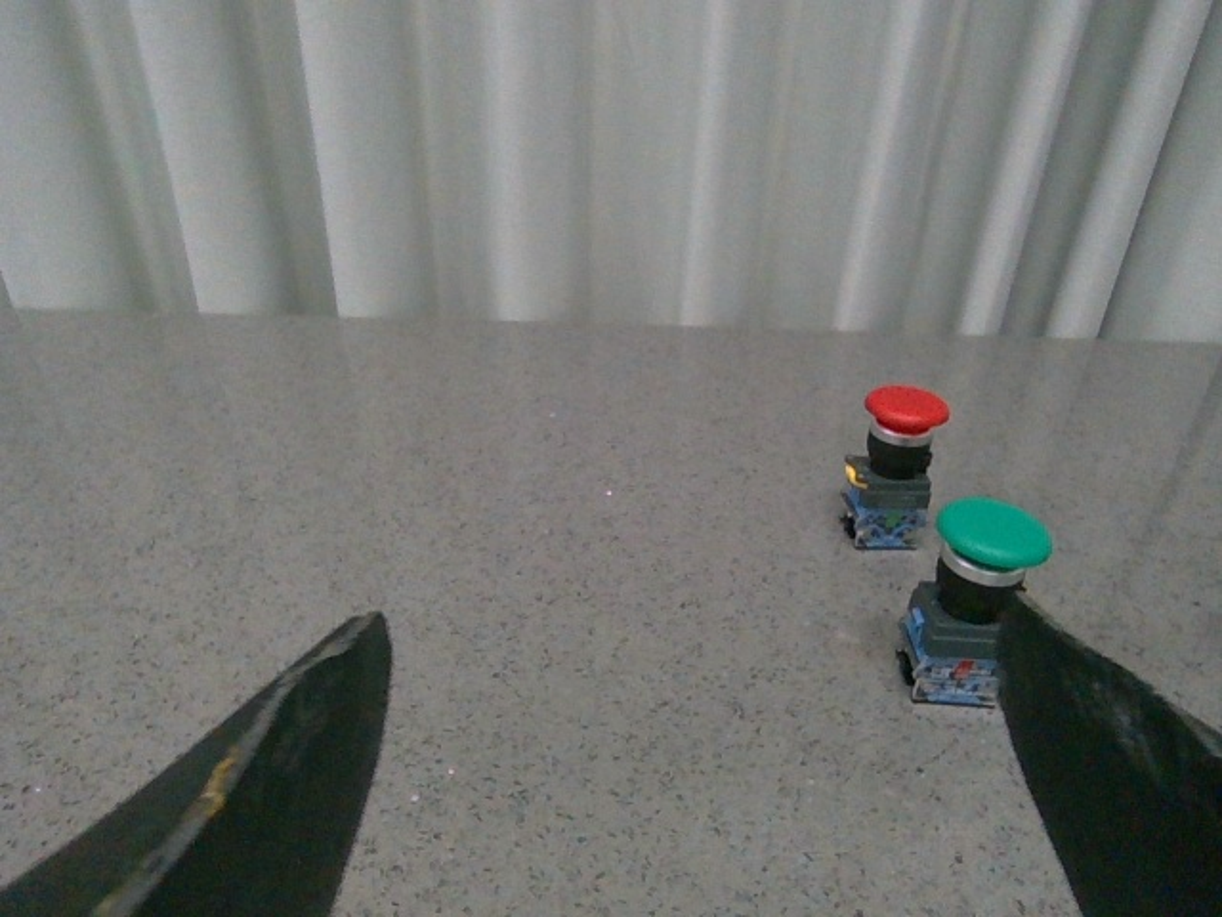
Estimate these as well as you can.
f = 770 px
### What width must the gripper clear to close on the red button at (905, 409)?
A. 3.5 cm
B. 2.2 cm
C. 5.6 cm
A.

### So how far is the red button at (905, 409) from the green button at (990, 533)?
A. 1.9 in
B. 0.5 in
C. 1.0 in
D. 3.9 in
D.

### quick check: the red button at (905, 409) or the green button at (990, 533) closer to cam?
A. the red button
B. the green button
B.

